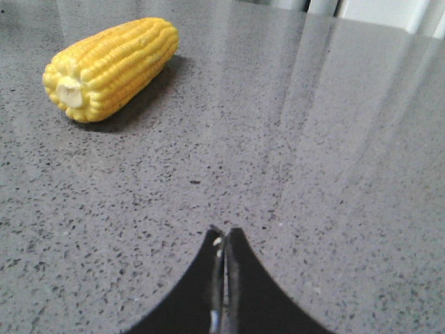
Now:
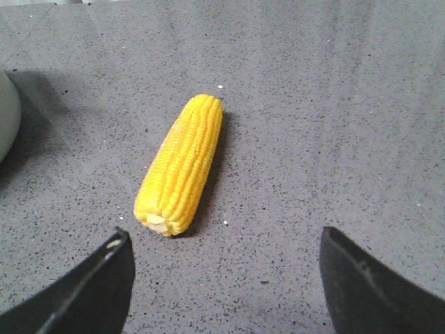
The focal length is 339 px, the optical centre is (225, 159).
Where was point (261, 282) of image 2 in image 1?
[190, 182]
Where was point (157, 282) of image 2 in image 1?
[48, 163]
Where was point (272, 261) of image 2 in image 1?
[209, 167]
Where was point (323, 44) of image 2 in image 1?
[287, 38]
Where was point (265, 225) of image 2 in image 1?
[206, 138]
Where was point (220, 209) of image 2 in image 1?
[154, 118]
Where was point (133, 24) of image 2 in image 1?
out of view
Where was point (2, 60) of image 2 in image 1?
out of view
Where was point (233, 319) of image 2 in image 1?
[145, 209]
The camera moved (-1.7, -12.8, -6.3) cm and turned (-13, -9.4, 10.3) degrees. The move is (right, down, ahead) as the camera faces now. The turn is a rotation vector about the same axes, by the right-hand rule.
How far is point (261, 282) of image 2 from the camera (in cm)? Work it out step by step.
Match in image 1: (190, 182)
Lens distortion: small
Corrected for the turn = (190, 182) rotated by (13, 9.4, -10.3) degrees = (243, 106)
Shift in y = 106 - 282 = -176 px
Pixels from centre = 106 - 159 = -53 px
Depth = (focal length × move down - pixels from centre × move ahead) / shift = (339 × (-12.8) - (-53) × (-6.3)) / (-176) = (-4339.2 - 333.9) / (-176) = -4673.1 / (-176) = 26.6 cm
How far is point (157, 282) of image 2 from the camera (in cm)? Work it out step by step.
Match in image 1: (48, 163)
Lens distortion: small
Corrected for the turn = (48, 163) rotated by (13, 9.4, -10.3) degrees = (109, 113)
Shift in y = 113 - 282 = -169 px
Pixels from centre = 113 - 159 = -46 px
Depth = (focal length × move down - pixels from centre × move ahead) / shift = (339 × (-12.8) - (-46) × (-6.3)) / (-169) = (-4339.2 - 289.8) / (-169) = -4629 / (-169) = 27.4 cm
